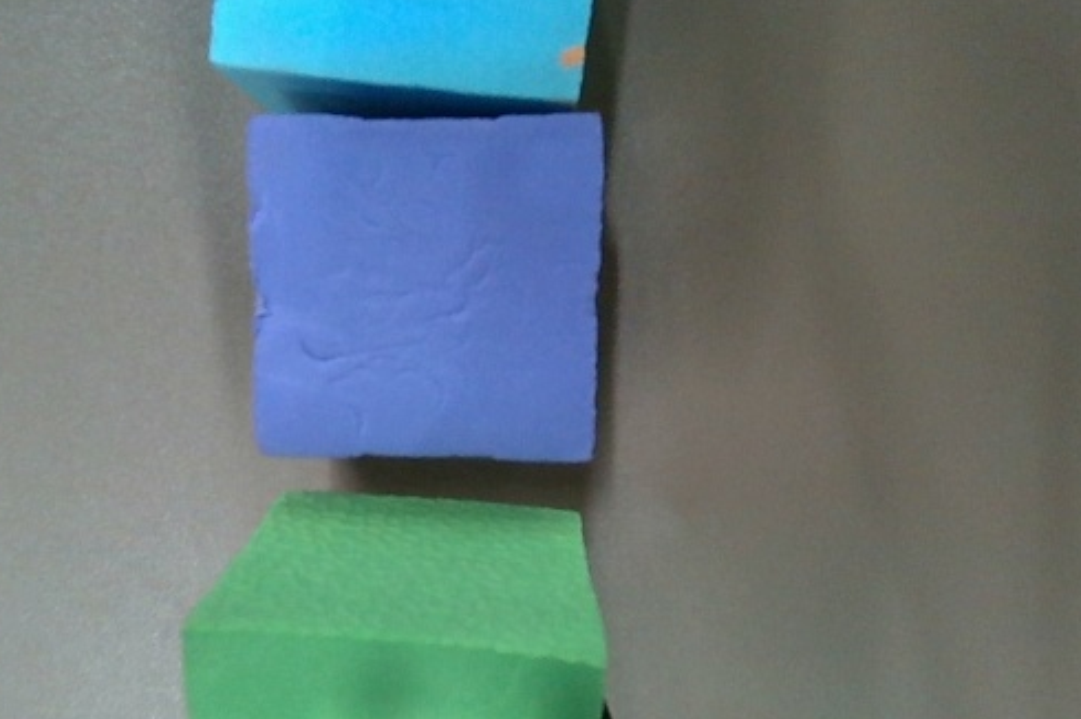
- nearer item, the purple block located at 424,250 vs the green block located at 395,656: The green block
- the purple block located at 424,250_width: 5.8 centimeters
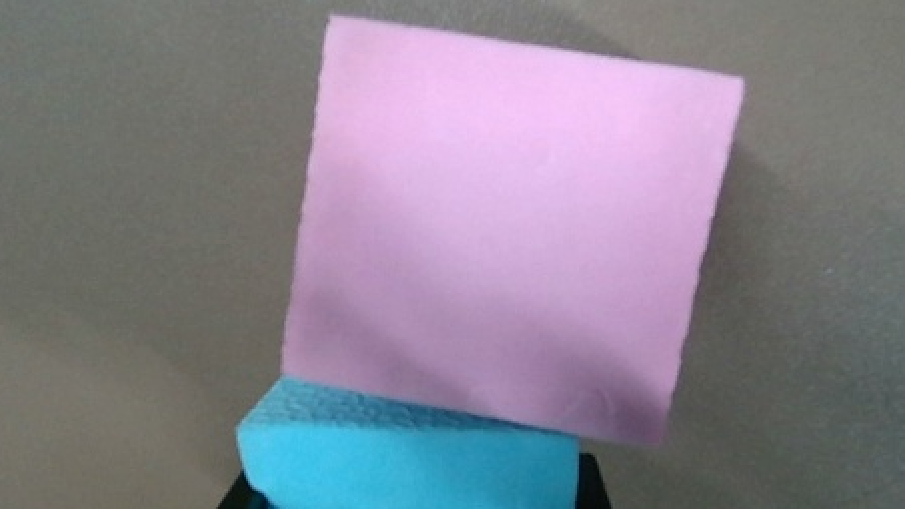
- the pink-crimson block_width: 6.2 centimeters
